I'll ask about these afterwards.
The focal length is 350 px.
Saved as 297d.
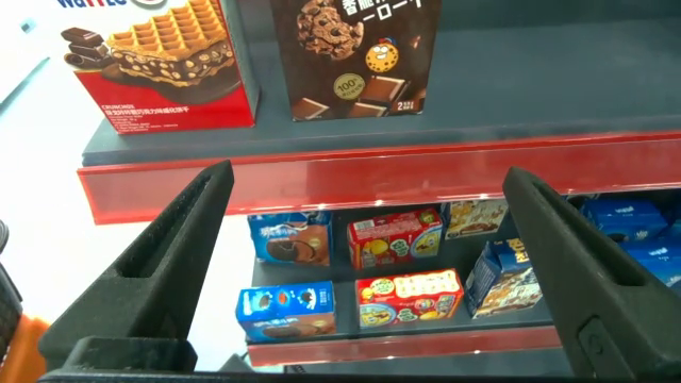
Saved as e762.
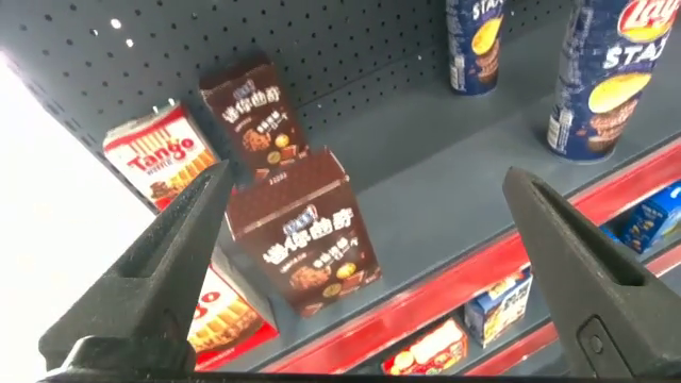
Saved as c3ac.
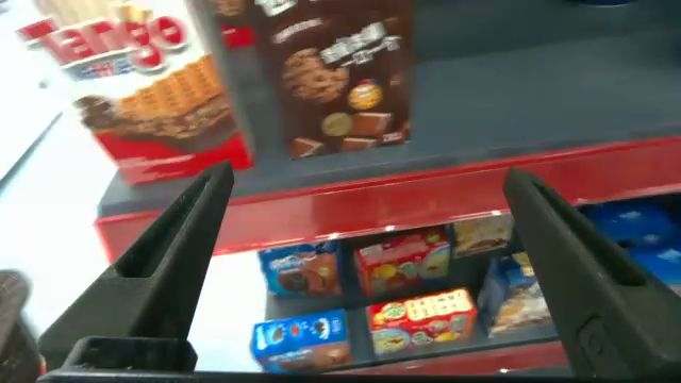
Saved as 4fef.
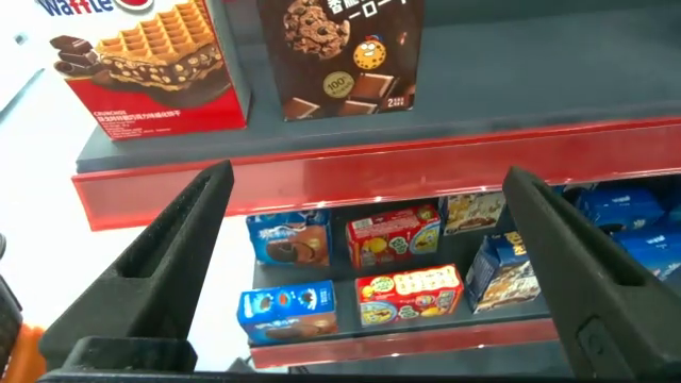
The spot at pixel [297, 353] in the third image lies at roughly 0.479 m from the camera.
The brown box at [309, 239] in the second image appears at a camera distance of 0.268 m.
